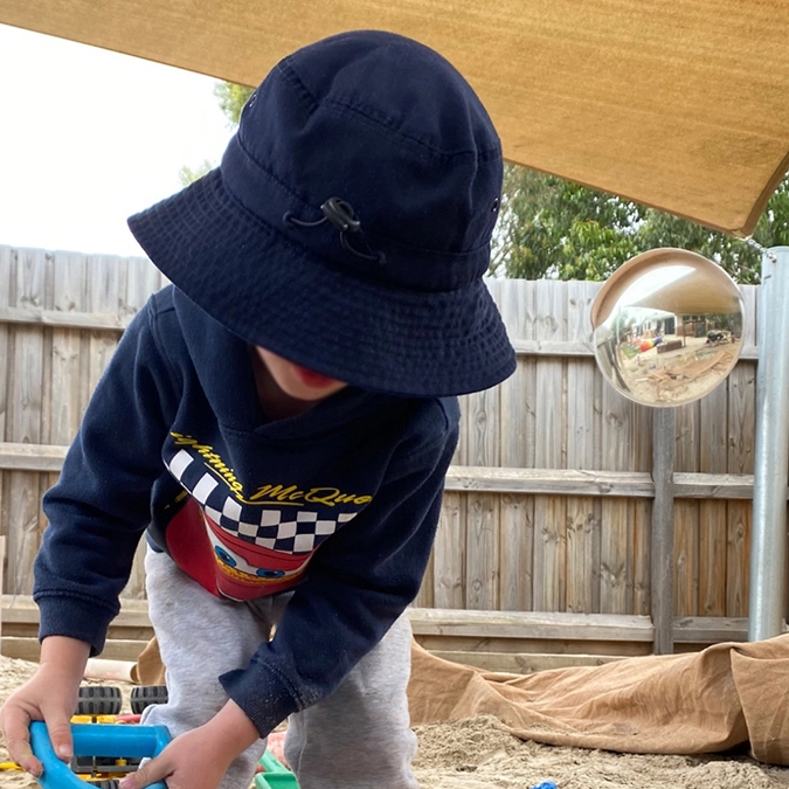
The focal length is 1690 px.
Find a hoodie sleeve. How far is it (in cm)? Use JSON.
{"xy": [104, 491], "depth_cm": 146.3}
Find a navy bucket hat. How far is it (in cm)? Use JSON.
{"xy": [352, 221], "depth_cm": 117.6}
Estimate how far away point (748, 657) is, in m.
2.740
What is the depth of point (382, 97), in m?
1.191
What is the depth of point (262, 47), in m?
1.720
